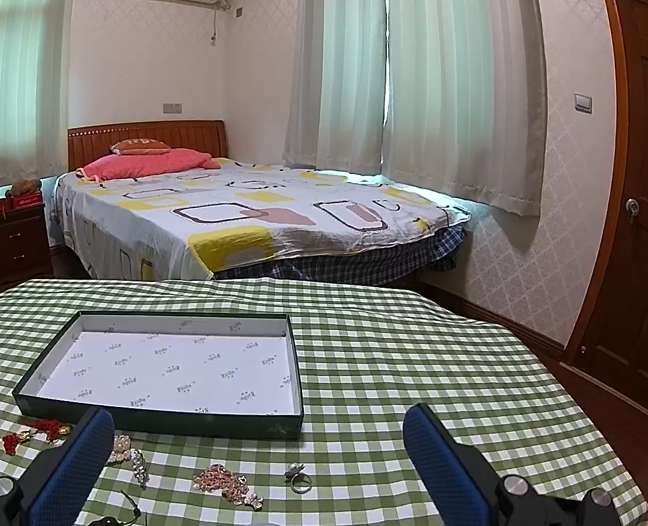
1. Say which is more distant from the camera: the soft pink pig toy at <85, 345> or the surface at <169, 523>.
not in this picture
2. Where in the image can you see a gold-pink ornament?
<225, 485>
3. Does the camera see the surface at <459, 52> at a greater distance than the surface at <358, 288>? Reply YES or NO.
YES
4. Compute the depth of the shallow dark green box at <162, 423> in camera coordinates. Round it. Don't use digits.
thirty centimetres
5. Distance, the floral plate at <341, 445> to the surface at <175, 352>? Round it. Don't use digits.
no floral plate in view
